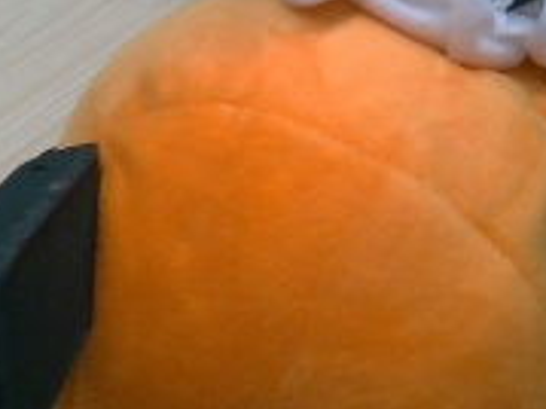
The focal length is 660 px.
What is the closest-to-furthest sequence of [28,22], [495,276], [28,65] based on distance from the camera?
[495,276]
[28,65]
[28,22]

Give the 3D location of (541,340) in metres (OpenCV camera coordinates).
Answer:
(0.032, 0.016, 0.080)

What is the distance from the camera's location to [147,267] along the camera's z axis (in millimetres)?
86

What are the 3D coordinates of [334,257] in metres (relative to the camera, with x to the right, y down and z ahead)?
(0.007, 0.006, 0.079)

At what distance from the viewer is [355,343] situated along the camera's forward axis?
0.260ft

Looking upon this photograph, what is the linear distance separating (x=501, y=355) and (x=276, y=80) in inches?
1.68

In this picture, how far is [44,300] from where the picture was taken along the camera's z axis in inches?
2.89

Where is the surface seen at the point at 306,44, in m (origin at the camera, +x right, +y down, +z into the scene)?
(0.005, -0.024, 0.097)

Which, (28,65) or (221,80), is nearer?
(221,80)

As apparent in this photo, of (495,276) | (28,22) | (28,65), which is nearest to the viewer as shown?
(495,276)

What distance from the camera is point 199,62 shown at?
0.287 feet

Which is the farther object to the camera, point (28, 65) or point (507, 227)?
point (28, 65)

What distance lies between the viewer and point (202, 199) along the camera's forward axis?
8.4 cm

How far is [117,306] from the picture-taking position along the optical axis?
8.8 cm

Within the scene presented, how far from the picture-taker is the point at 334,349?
0.080 metres

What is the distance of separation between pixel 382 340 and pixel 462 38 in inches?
1.87

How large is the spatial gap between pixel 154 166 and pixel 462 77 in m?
0.048

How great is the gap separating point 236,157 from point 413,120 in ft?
0.091

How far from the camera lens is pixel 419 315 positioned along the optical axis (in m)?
0.079

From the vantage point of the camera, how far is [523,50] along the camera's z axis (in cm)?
10.0

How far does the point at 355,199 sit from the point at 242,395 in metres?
0.027

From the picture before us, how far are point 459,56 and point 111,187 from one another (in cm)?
5.5

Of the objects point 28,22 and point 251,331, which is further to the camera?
point 28,22
